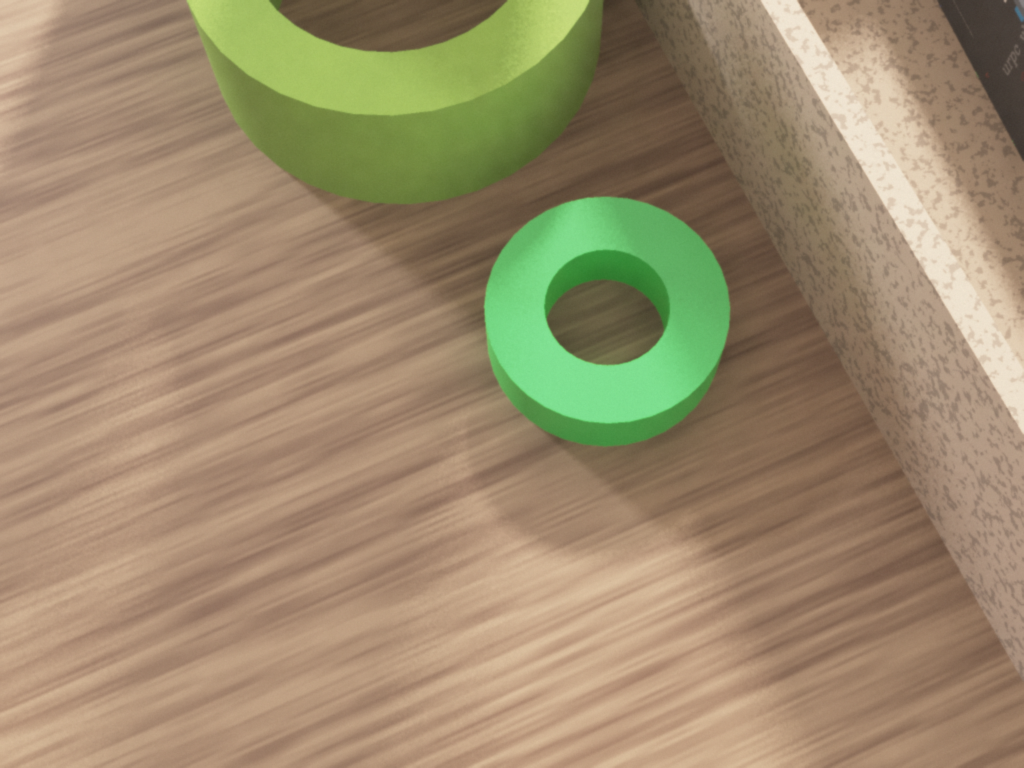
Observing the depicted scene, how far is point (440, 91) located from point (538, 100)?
31mm

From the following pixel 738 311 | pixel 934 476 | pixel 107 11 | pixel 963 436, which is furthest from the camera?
pixel 107 11

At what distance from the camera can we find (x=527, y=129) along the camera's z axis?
1.325ft

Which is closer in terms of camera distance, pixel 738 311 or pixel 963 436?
pixel 963 436

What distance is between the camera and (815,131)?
0.35m

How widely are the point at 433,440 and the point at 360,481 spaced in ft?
0.07

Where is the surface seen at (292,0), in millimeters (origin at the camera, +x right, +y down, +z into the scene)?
(-64, -111, 441)

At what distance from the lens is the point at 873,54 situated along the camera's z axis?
42.8 centimetres

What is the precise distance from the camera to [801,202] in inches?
14.93

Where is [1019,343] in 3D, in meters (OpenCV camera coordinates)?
(0.133, -0.011, 0.398)

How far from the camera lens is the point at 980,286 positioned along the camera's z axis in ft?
1.32

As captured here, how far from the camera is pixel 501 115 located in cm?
38.8

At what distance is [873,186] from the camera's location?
0.33m

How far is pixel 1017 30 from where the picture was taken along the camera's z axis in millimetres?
394

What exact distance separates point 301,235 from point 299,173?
0.02 metres

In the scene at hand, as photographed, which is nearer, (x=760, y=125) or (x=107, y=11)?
(x=760, y=125)

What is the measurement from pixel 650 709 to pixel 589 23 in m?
0.17

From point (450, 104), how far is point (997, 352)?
0.14m

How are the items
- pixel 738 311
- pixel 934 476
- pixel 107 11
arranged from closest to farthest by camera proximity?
pixel 934 476 < pixel 738 311 < pixel 107 11

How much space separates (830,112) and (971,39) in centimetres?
10.3

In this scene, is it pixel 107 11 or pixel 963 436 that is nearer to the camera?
pixel 963 436

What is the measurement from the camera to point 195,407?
1.308 ft

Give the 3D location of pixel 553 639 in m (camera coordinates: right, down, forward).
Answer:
(0.010, 0.063, 0.376)
